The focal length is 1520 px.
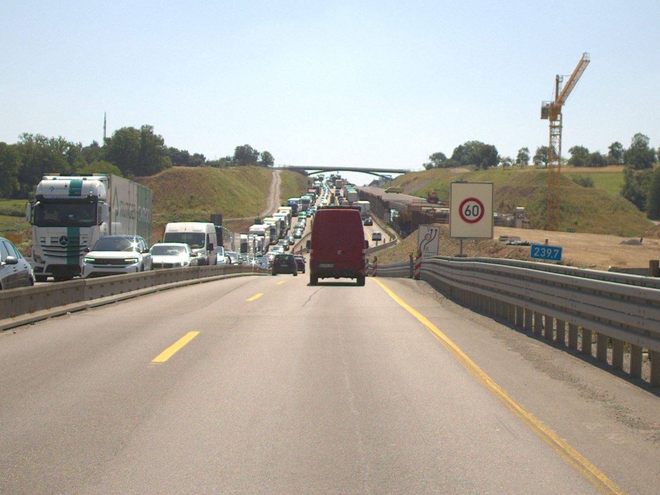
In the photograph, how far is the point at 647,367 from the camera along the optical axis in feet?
56.2

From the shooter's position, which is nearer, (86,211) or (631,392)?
(631,392)

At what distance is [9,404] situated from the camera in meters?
13.3

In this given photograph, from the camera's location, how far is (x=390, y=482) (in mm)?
9535

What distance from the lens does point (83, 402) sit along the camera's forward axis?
13604mm

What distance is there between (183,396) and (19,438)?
3.17 m

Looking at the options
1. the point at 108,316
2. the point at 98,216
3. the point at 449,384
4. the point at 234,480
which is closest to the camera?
the point at 234,480

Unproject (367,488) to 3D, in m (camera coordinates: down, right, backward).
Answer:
(1.45, 0.22, -9.24)

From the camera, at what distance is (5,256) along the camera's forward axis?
88.2 feet

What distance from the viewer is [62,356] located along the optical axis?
18342 mm

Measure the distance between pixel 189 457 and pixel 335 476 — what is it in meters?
1.33

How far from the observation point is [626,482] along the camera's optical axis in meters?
9.78

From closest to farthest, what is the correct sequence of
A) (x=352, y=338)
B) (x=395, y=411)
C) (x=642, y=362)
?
(x=395, y=411), (x=642, y=362), (x=352, y=338)

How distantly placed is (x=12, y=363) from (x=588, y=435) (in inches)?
304

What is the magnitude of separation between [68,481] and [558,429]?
4.53 m

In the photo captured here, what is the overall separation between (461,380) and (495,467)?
605cm

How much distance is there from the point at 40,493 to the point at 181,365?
8452 millimetres

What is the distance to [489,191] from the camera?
43.0 m

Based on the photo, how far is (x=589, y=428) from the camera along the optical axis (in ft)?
40.7

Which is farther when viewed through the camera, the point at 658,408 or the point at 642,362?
the point at 642,362

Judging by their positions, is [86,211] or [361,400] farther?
[86,211]

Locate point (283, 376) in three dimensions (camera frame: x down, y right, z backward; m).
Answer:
(1.37, -0.49, -16.24)

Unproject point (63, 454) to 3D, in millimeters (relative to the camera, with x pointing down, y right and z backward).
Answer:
(1410, -1829, -10461)
